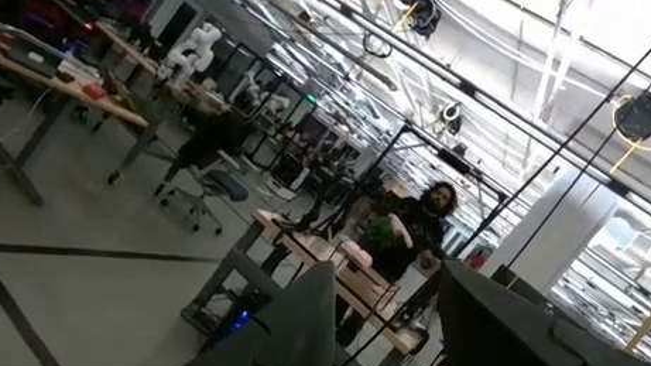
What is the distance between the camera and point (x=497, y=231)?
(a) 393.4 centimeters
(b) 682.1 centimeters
(a) 393.4 centimeters
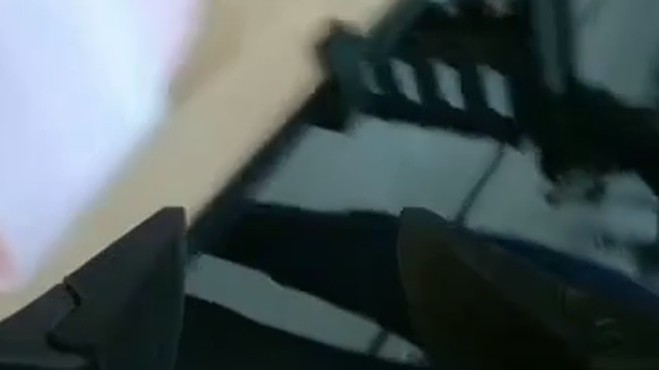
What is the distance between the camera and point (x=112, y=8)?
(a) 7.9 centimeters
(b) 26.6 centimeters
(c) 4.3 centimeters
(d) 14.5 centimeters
(d) 14.5 centimeters
